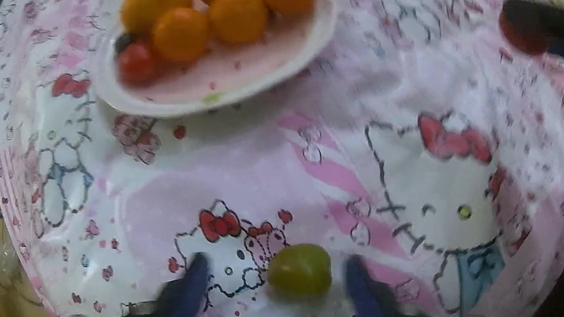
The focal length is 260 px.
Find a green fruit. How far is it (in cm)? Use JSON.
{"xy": [300, 270], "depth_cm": 11.6}
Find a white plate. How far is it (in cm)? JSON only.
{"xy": [227, 75], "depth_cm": 16.5}
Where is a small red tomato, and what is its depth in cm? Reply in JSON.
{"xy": [137, 61], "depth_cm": 14.5}
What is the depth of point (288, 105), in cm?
15.9
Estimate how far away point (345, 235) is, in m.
0.139
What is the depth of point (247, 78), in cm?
16.1
